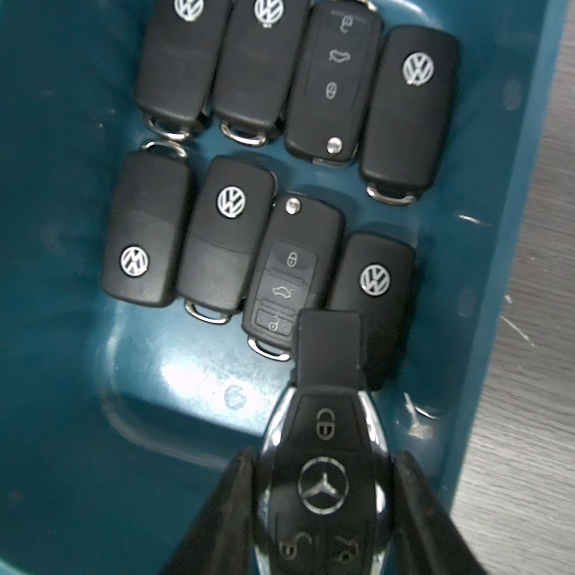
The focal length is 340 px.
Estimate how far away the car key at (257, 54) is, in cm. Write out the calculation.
Physical size ≈ 3.1 cm
Edges: (222, 46), (294, 64)
Size in pixels = √((294 − 222)² + (64 − 46)²) = 74 px
Distance = focal length × physical size / size in pixels = 340 × 3.1 / 74 = 14.2 cm
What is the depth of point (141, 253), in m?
0.145
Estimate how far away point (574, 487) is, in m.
0.159
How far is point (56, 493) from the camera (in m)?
0.129
